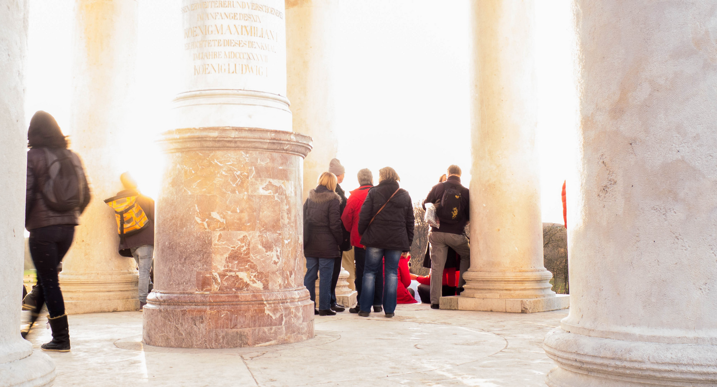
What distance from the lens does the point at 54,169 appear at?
7.59 m

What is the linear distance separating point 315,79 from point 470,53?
3.50 meters

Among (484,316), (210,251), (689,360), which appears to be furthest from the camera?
(484,316)

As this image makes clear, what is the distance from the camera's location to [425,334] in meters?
9.13

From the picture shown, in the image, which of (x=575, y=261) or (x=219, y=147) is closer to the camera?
(x=575, y=261)

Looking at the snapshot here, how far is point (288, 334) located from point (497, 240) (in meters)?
6.08

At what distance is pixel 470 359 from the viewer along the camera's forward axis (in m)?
7.05

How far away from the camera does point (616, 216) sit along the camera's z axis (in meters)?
4.20

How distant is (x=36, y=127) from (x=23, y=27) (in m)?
4.10

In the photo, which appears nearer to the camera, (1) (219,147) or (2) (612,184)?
(2) (612,184)

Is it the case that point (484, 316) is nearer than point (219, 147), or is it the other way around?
point (219, 147)

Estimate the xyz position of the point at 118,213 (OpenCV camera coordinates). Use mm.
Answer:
(-4748, 386, 13023)

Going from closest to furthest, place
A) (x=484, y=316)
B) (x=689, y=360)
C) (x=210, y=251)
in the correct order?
(x=689, y=360) < (x=210, y=251) < (x=484, y=316)

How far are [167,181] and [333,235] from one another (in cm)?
426

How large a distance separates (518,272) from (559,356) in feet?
28.2

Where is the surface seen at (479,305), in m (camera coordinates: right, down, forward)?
(2.38, 2.19, 12.91)

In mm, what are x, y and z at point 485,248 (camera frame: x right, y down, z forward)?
(2531, 1103, 13133)

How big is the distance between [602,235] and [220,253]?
4926 mm

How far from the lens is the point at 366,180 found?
12711 millimetres

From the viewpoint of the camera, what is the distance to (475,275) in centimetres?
1320

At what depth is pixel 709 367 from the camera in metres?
3.82

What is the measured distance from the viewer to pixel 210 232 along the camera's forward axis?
26.1 ft

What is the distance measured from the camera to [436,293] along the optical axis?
1372 cm
